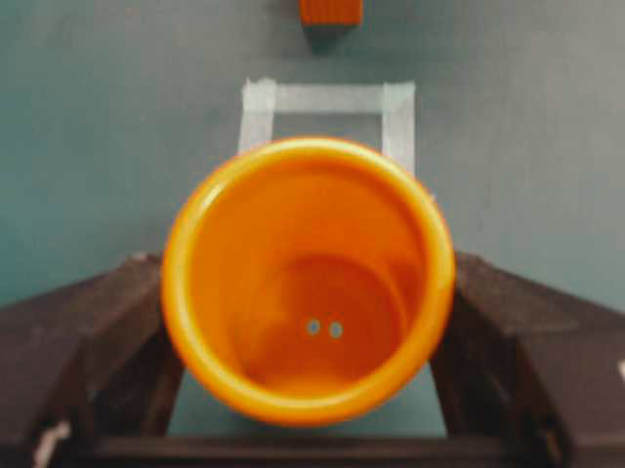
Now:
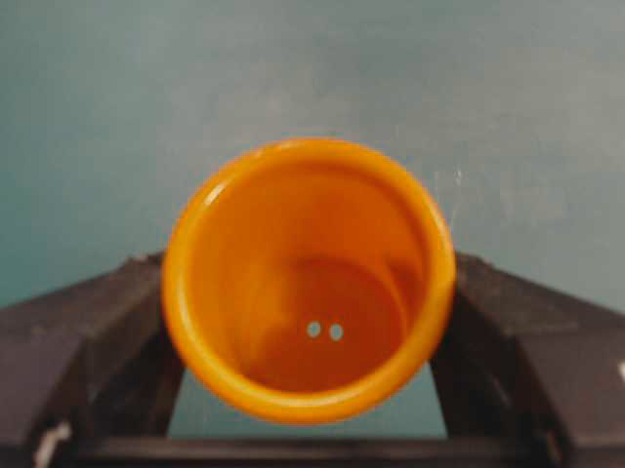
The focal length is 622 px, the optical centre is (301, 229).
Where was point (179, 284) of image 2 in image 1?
moved
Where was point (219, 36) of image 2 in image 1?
out of view
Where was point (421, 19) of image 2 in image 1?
out of view
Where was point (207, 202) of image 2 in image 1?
moved
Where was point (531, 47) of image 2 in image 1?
out of view
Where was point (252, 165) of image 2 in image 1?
moved
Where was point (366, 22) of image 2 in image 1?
out of view
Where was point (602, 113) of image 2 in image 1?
out of view
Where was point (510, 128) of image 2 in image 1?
out of view
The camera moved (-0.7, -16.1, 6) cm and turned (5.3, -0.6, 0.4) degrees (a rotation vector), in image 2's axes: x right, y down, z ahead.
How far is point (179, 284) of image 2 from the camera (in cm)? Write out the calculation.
Same point in image 1: it moved, so can't triangulate
Depth by eye ~ 10.7 cm
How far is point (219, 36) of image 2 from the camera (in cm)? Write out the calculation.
Same point in image 1: out of view, so can't triangulate
Depth by eye ~ 27.1 cm
